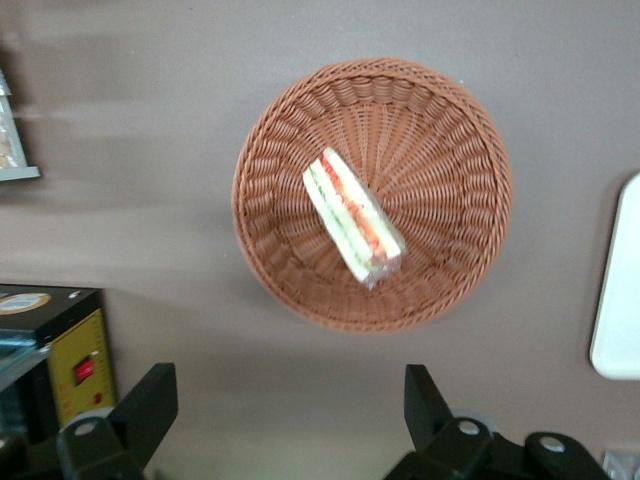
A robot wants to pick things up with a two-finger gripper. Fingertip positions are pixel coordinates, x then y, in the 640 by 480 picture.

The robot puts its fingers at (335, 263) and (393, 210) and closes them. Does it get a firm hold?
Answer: Yes

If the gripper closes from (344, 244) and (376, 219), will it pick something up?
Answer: No

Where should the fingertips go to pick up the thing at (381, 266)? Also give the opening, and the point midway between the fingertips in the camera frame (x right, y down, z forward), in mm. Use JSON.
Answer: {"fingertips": [[329, 258], [393, 205]], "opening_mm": 80, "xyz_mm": [36, -12, 372]}

